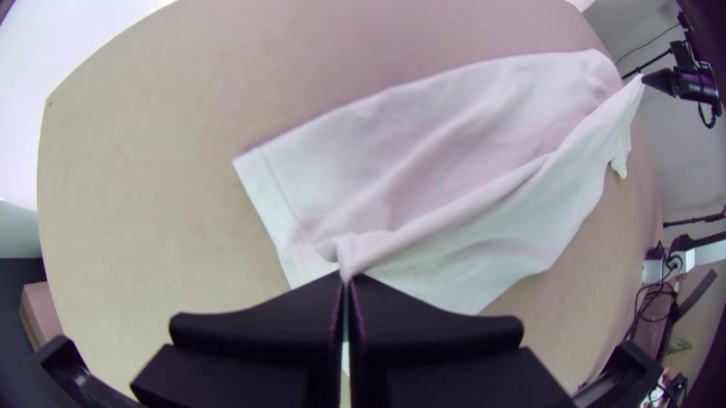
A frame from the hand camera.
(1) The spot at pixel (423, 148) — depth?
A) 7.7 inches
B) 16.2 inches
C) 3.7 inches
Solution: A
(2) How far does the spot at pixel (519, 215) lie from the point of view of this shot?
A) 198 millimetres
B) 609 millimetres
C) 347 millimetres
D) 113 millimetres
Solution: A
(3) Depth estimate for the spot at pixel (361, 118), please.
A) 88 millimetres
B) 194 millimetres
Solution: B
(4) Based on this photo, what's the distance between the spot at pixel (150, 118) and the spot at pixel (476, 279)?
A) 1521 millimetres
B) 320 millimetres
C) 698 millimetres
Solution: B
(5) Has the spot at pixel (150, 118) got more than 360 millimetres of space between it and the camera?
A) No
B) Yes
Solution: A
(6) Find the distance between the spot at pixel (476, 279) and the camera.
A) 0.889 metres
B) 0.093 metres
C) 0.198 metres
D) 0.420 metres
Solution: C
